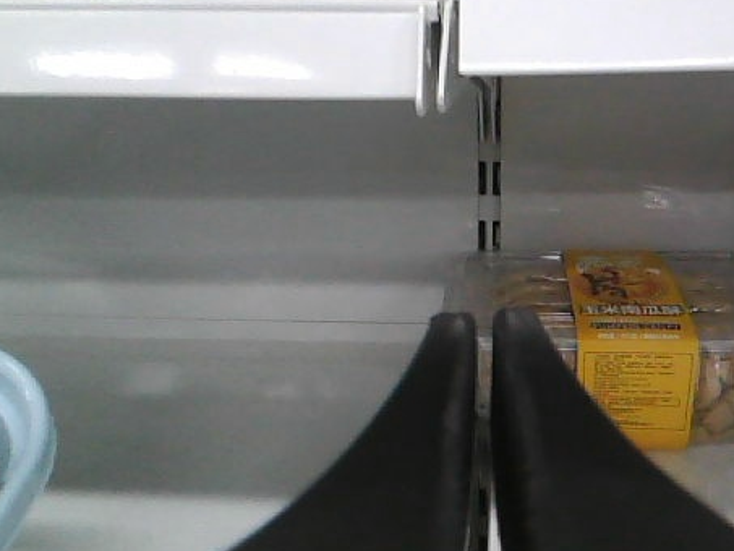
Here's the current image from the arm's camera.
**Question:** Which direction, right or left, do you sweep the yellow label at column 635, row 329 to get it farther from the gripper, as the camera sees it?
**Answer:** Right

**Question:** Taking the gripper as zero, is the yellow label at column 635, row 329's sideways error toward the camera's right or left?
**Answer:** Right

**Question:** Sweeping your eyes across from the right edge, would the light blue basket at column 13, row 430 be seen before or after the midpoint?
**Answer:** After

